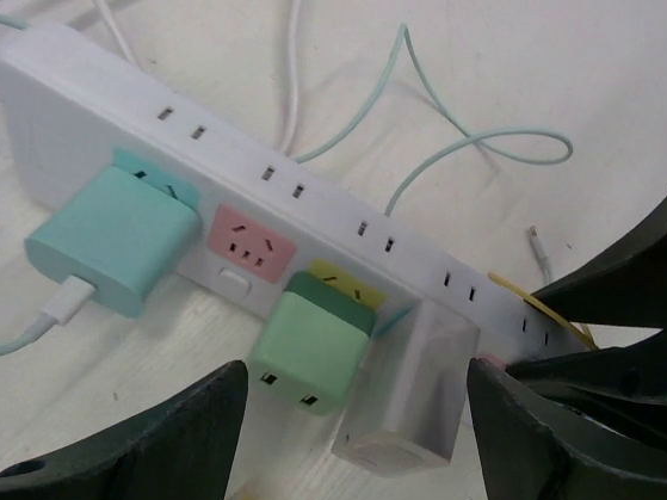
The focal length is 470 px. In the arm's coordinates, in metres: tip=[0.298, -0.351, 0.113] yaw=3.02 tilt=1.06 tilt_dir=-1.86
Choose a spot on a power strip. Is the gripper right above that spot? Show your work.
Power strip: at (86, 112)
Spot straight below the gripper: (339, 369)
Gap right in the picture ≈ -0.092 m
Gap up in the picture ≈ 0.086 m
Picture right, in the arm's axes = (cos(yaw), sin(yaw)) = (cos(3.02), sin(3.02)) = (-0.993, 0.121)
Picture up, in the arm's axes = (-sin(yaw), cos(yaw)) = (-0.121, -0.993)
Move = gap right × picture right + gap up × picture up = -0.092 × (-0.993, 0.121) + 0.086 × (-0.121, -0.993) = (0.081, -0.097) m
Goal = tip + move = (0.298, -0.351) + (0.081, -0.097) = (0.379, -0.448) m
Distance to move = √(0.081² + (-0.097)²) = 0.126 m
Lined up (within 0.02 m)? 0.126 ≥ 0.02, so no
